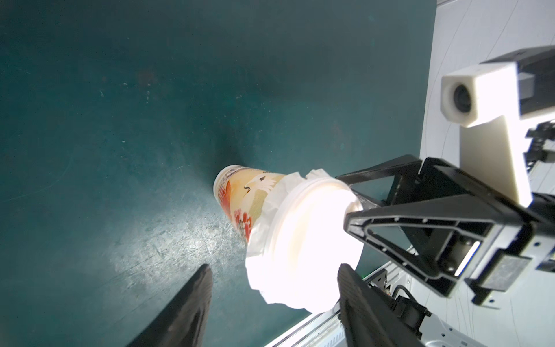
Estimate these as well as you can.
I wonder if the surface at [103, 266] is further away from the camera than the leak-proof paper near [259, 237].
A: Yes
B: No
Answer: A: Yes
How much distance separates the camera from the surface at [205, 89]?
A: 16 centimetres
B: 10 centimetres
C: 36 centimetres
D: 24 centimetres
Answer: D: 24 centimetres
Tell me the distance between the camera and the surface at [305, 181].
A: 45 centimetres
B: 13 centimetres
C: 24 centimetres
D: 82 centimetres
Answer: B: 13 centimetres
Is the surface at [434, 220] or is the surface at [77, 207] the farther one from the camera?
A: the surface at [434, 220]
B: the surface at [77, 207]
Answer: B: the surface at [77, 207]
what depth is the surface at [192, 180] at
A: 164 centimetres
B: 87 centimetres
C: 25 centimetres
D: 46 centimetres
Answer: C: 25 centimetres
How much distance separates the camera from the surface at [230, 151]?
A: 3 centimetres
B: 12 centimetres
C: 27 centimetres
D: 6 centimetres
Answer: C: 27 centimetres
